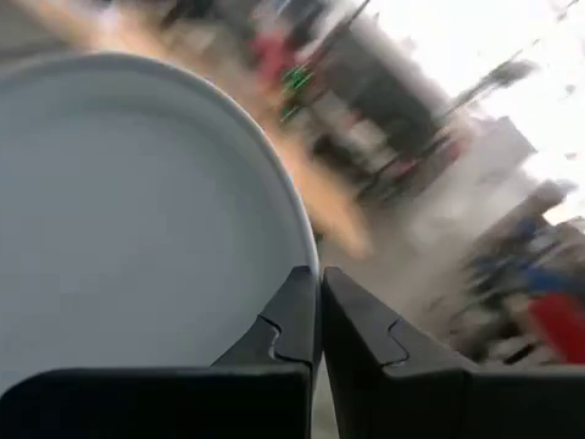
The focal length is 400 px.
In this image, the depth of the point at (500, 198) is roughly 3.51 meters.
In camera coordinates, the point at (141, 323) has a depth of 0.15 meters.
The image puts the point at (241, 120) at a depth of 0.14 meters.
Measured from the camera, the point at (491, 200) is 3.53 meters away.
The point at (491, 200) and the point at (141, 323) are 3.85 meters apart.
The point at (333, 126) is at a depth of 2.77 meters.
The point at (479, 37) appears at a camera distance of 3.03 meters.
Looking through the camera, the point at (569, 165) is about 3.15 meters away.
